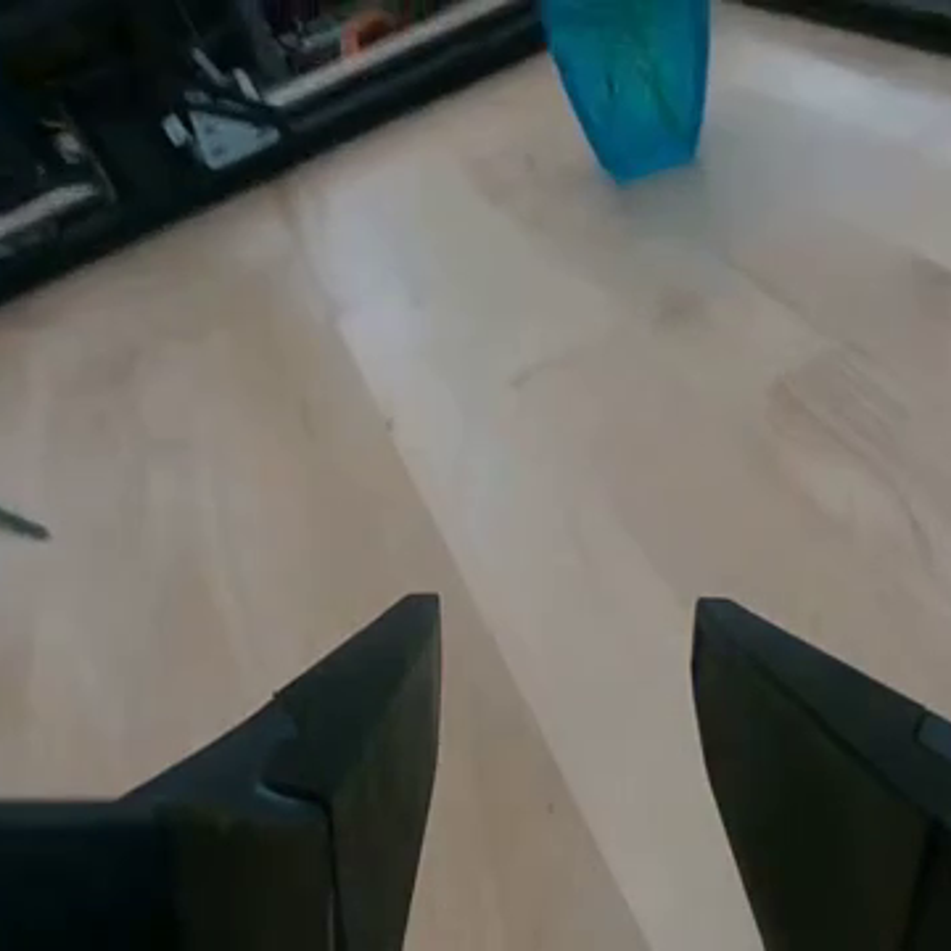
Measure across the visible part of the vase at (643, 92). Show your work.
Physical size ≈ 6.1 cm
Edge pixels: (563, 92), (706, 92)
Size in pixels = 706 - 563 = 143 px
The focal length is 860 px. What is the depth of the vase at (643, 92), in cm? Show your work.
Distance from the camera = focal length × physical size / size in pixels = 860 × 6.1 / 143 = 36.7 cm
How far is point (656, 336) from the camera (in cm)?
30.3
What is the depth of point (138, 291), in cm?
47.4
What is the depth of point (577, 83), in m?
0.358
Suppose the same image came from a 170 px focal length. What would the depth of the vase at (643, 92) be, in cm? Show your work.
Distance from the camera = focal length × physical size / size in pixels = 170 × 6.1 / 143 = 7.3 cm
